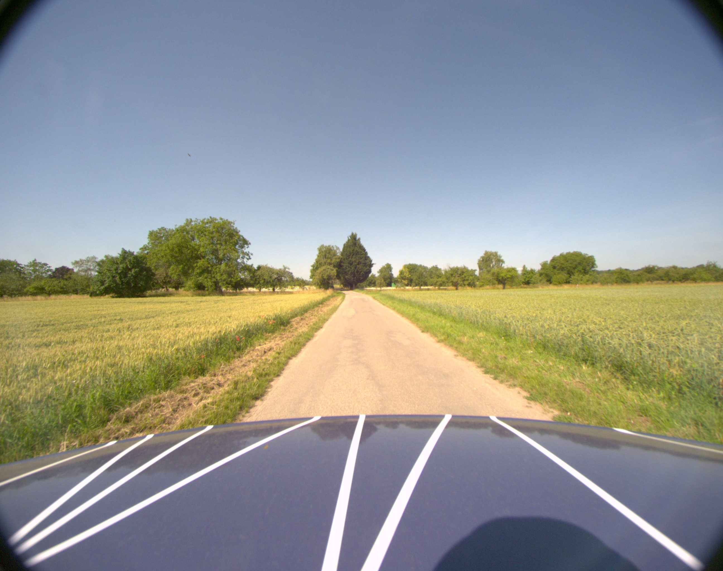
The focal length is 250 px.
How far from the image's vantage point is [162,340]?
6.87m

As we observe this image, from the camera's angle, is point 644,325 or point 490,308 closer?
point 644,325

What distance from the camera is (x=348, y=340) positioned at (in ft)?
26.2

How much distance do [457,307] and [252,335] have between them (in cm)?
947

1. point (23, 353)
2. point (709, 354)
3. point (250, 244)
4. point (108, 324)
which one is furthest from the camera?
point (250, 244)

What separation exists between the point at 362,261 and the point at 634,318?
71.0 m

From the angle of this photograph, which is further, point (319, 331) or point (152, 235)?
point (152, 235)

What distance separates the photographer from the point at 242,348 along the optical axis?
256 inches

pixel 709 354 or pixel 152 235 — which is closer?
pixel 709 354

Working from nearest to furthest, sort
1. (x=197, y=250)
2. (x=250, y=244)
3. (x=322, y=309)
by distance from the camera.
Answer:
(x=322, y=309), (x=197, y=250), (x=250, y=244)

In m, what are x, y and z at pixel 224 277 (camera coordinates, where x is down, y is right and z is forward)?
(-1.81, -23.64, 43.29)

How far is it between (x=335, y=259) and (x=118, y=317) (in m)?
63.6

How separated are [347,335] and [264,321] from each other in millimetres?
3121

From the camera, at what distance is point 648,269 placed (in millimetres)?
72478

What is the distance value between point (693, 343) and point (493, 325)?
12.6ft

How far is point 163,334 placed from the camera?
26.6 ft

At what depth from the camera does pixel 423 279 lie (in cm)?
6083

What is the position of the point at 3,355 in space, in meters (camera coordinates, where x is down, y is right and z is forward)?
(1.67, -8.91, 6.29)

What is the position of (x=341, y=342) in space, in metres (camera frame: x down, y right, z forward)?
(1.67, -0.67, 7.89)

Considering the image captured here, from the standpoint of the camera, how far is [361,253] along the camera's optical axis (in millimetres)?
79787

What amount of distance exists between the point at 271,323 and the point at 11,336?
9254 millimetres

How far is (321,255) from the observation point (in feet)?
262

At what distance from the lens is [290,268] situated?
49167mm
